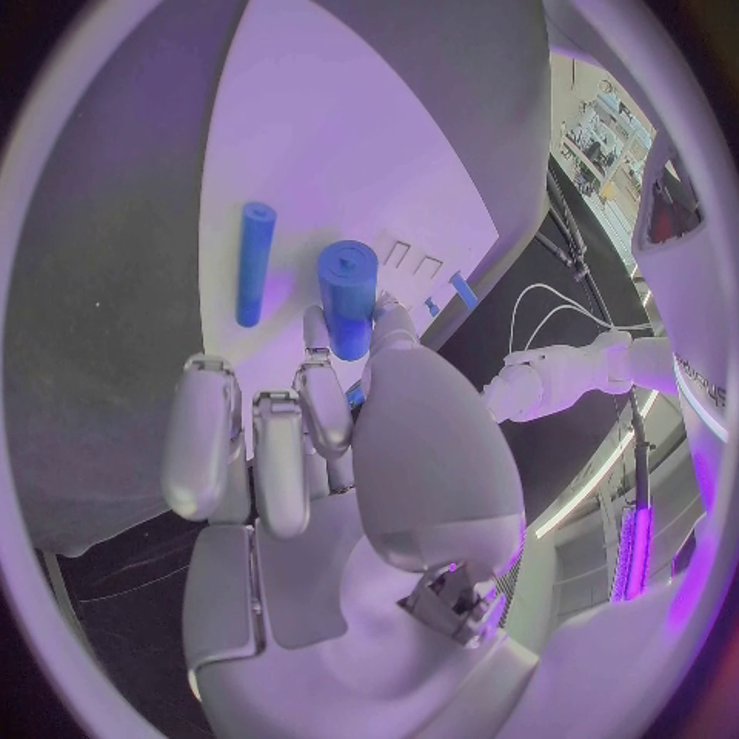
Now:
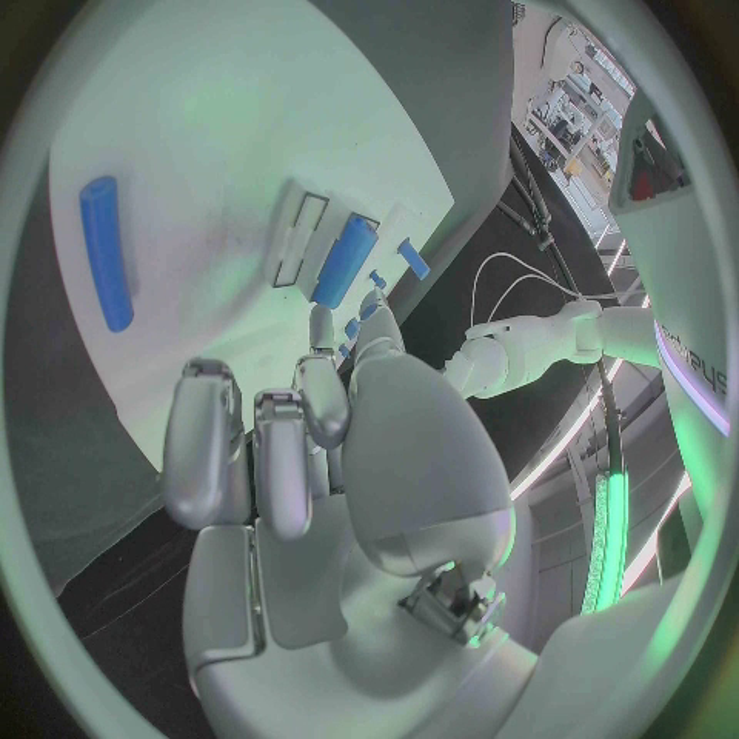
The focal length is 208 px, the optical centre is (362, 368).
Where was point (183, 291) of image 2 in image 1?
[294, 295]
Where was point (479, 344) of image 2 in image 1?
[516, 370]
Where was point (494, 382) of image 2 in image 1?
[529, 407]
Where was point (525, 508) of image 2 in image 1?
[550, 548]
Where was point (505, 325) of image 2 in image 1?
[541, 354]
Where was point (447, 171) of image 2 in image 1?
[494, 212]
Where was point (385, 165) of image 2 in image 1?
[450, 212]
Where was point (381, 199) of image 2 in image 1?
[443, 238]
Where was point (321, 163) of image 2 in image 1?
[408, 211]
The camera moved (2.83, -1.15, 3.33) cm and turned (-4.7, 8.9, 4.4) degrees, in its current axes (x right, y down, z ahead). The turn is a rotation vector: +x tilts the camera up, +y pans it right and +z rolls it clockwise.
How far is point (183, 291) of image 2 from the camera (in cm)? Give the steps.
Same point in image 1: (294, 295)
Lens distortion: too large to triangulate
Depth by eye ≈ 8.3 cm
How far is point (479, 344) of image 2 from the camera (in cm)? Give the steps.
Same point in image 1: (516, 370)
Lens distortion: too large to triangulate
Depth by eye ≈ 32.7 cm
